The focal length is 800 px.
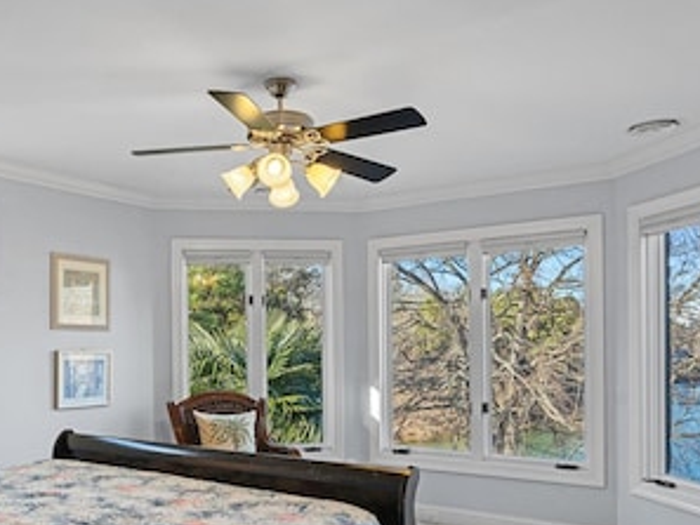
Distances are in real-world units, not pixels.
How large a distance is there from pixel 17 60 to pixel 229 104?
912 mm

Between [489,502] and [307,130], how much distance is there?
344 centimetres

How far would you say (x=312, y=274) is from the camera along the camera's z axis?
20.1 ft

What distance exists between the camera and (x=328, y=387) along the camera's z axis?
5999 millimetres

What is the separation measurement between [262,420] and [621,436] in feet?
7.36

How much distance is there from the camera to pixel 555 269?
5.52m

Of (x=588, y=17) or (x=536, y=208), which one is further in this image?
(x=536, y=208)

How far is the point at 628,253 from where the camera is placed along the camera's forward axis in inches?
200

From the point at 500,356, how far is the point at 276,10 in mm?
3582

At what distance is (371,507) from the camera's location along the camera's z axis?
2.81 m

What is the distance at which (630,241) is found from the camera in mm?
5068

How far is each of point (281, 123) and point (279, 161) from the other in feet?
0.64

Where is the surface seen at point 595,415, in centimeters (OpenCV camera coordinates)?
(151, 97, 525)

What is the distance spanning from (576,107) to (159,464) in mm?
2542

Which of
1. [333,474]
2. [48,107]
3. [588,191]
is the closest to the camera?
[333,474]

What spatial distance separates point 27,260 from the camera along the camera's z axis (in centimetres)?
474

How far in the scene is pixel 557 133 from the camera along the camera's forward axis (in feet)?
14.7

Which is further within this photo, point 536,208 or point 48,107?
point 536,208

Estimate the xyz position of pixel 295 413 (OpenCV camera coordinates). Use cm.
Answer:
(-42, 114, 598)

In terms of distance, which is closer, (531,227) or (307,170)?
(307,170)

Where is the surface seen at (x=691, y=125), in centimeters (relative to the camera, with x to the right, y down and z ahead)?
(170, -68, 444)

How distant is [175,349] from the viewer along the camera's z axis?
5.72 m

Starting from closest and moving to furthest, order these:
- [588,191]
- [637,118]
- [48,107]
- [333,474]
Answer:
[333,474]
[48,107]
[637,118]
[588,191]
